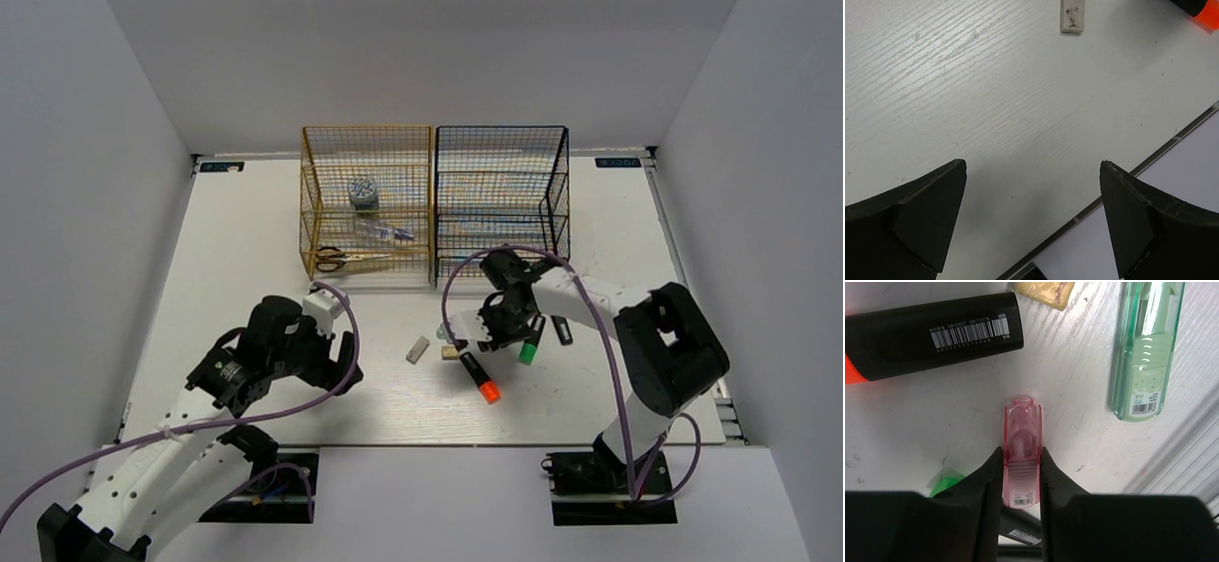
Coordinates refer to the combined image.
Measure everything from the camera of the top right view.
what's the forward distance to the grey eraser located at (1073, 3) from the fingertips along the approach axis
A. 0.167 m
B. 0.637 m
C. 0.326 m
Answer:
A.
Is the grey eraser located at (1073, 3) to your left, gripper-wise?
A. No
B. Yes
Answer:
A.
